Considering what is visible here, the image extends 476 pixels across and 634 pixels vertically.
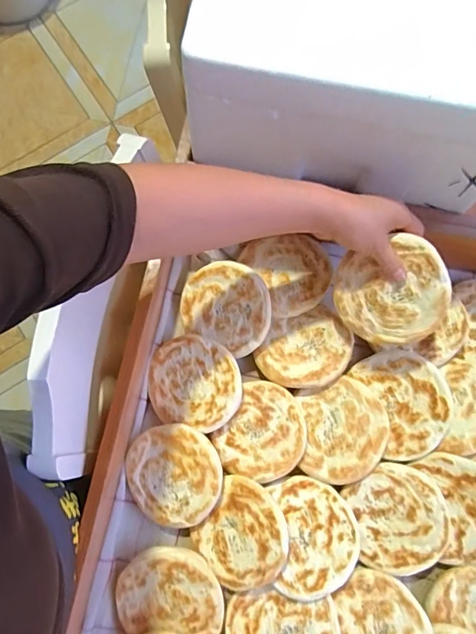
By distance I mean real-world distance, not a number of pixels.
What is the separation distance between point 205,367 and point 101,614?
311 millimetres

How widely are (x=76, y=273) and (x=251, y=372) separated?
324 millimetres

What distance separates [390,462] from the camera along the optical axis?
20.94 inches

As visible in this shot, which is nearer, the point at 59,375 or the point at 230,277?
the point at 59,375

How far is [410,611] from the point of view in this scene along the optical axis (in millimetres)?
480

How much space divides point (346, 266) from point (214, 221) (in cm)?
18.7

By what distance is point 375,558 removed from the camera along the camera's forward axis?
510mm

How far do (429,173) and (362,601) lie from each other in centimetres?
47.9

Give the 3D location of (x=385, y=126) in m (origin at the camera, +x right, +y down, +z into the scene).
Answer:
(0.136, -0.177, 0.428)

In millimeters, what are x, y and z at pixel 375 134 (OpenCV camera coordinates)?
(129, -175, 438)

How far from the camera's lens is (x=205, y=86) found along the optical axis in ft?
1.356

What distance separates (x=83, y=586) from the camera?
0.476 m

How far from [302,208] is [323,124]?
9.1 centimetres

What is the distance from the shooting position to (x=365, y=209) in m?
0.444

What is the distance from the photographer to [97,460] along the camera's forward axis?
0.458 metres

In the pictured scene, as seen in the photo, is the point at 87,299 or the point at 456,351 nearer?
the point at 87,299

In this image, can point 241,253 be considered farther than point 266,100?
Yes

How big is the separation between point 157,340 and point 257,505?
23.4cm

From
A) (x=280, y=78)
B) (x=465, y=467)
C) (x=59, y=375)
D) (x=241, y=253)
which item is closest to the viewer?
(x=280, y=78)

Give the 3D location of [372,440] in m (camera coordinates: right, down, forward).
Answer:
(0.155, 0.145, 0.519)

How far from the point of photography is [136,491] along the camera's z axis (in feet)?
1.701

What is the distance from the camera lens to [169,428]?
20.31 inches

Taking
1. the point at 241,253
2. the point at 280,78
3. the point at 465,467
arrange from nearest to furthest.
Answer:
the point at 280,78
the point at 465,467
the point at 241,253
